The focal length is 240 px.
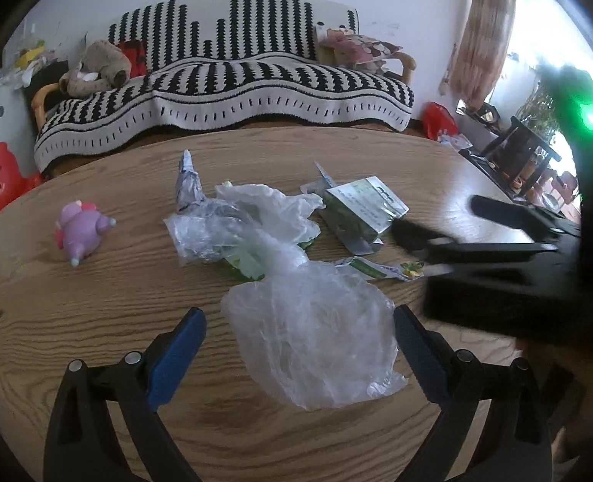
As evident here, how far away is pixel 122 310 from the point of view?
144 mm

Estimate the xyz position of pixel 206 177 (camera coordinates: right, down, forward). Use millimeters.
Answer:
(-107, -75, 260)

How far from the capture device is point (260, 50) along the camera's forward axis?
2.968ft

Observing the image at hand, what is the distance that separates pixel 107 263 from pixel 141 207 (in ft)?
0.25

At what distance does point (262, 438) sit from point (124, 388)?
10.0 cm

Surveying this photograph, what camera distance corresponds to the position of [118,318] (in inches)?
5.45

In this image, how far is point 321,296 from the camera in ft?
0.34

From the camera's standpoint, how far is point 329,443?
0.10 metres

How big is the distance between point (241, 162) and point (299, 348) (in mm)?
256

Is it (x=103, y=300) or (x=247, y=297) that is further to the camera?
(x=103, y=300)

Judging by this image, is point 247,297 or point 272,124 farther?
point 272,124

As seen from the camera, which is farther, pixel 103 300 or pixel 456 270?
pixel 103 300

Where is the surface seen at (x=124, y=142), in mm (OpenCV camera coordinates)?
(-592, -340, 602)

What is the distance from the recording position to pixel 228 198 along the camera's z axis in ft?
0.57

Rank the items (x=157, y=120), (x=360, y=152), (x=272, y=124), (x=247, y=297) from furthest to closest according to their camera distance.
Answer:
(x=272, y=124), (x=157, y=120), (x=360, y=152), (x=247, y=297)

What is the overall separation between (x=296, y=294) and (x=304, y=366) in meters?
0.03

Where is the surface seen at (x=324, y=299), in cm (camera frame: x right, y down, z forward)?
(1.2, 2.6, 10.2)

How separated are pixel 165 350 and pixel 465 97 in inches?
105.17

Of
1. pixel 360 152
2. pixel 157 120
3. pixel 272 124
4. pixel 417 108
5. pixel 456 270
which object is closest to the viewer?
pixel 456 270

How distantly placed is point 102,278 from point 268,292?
17.1 centimetres

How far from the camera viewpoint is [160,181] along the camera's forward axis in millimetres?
250

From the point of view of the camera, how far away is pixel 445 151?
43.5 centimetres

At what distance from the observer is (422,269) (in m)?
0.20
